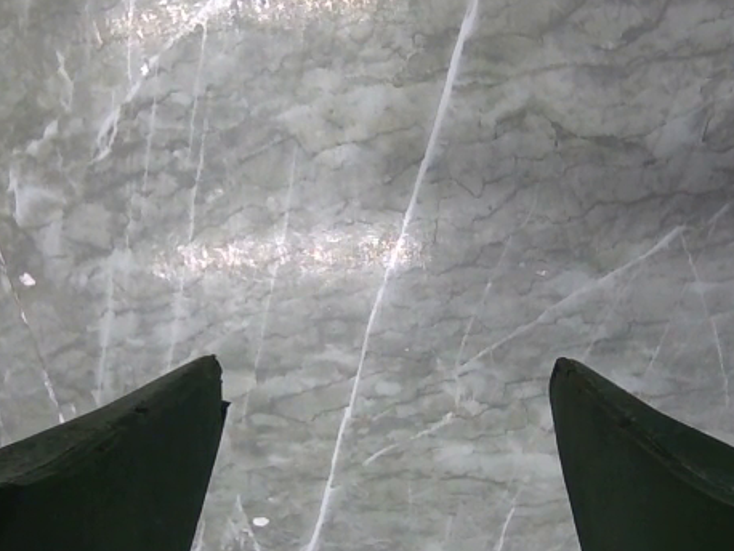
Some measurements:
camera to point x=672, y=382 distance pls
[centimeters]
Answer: 21.3cm
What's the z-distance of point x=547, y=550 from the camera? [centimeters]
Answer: 25.4cm
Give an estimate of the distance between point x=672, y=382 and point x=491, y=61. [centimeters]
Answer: 12.6cm
